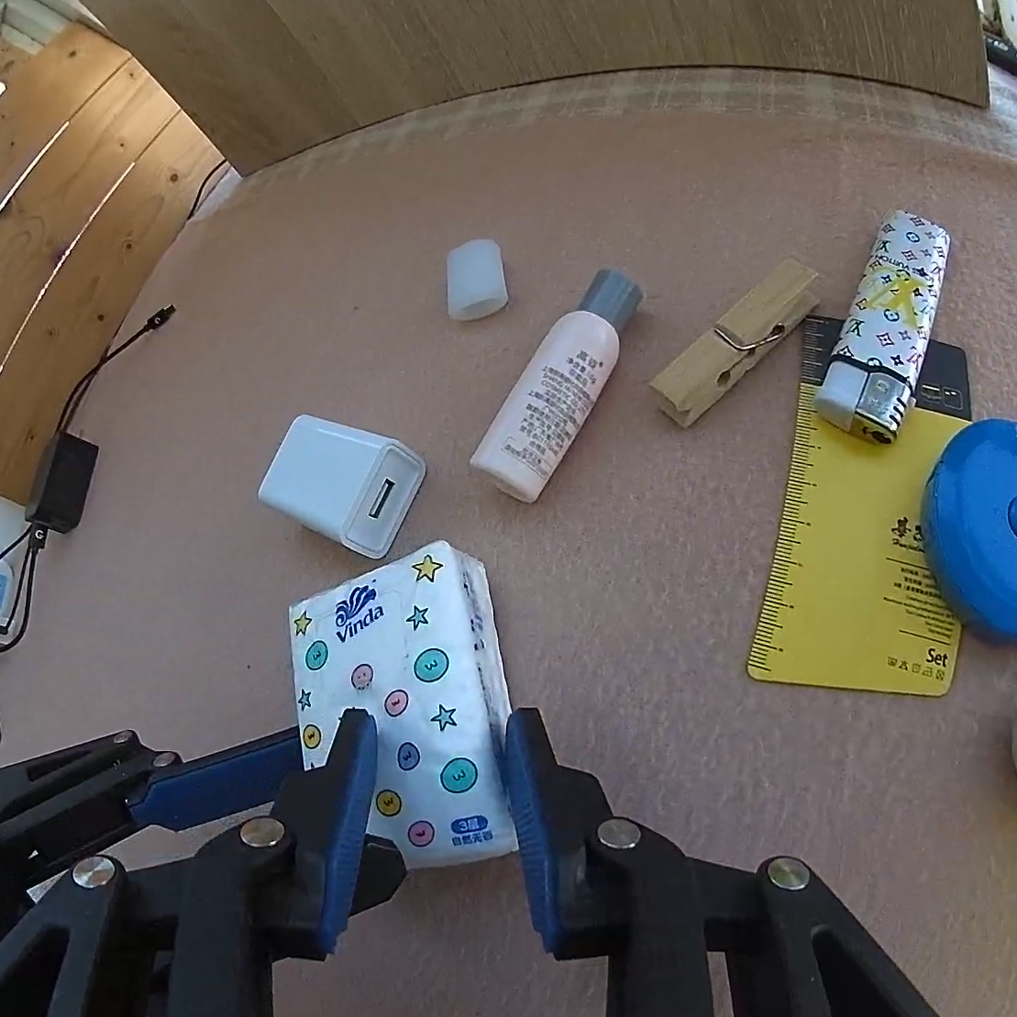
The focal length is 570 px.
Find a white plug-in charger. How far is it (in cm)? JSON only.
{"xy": [343, 485], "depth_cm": 16.5}
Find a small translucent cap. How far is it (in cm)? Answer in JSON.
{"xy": [478, 277], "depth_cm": 17.6}
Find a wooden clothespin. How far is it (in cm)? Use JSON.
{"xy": [733, 356], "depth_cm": 11.9}
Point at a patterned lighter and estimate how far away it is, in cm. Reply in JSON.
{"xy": [885, 329], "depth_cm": 9.6}
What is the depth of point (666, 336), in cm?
14.3
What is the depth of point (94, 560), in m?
0.315
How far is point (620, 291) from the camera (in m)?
0.139
